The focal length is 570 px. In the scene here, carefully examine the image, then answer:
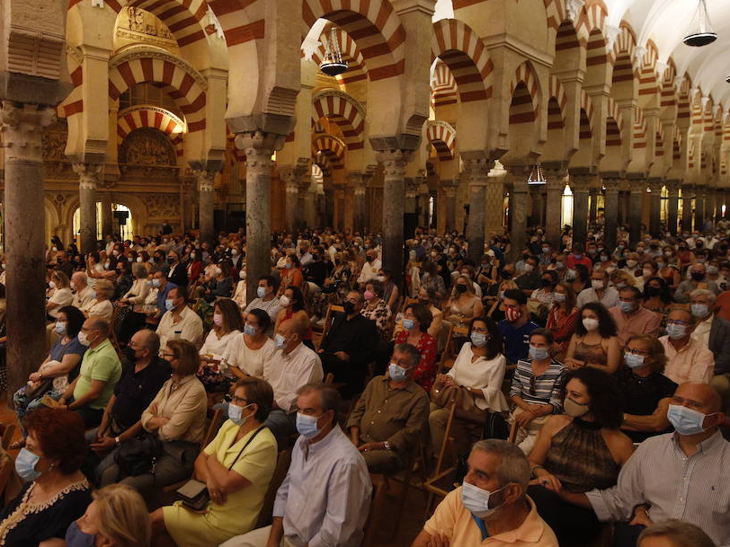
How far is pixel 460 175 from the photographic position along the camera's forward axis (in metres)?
20.6

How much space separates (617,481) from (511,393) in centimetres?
116

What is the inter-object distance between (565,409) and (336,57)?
10.2 m

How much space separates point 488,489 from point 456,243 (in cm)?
1266

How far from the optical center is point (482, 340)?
3.75 meters

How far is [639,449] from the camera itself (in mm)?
2589

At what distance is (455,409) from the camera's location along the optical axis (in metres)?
3.46

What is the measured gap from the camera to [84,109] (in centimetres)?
849

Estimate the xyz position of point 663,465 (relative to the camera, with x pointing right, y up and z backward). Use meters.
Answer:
(1.12, -0.73, -2.49)

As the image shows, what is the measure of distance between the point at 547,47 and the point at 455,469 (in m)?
10.2

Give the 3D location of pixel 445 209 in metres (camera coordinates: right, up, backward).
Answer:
(2.89, 2.47, -22.28)

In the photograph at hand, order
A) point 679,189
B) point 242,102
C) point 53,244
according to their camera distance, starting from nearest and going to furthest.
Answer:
1. point 242,102
2. point 53,244
3. point 679,189

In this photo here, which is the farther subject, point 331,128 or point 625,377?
point 331,128

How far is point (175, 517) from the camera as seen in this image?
7.65 ft

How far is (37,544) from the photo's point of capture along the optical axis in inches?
71.7

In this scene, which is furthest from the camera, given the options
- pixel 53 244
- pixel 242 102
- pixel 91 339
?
pixel 53 244

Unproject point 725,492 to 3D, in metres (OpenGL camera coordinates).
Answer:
(1.25, -0.77, -2.35)

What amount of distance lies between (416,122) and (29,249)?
5295mm

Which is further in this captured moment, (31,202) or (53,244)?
(53,244)

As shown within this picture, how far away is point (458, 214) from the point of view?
21.5 meters

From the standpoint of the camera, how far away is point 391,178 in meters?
7.89

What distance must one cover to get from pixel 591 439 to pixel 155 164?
14.4m

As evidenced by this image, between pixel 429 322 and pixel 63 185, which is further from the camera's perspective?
pixel 63 185
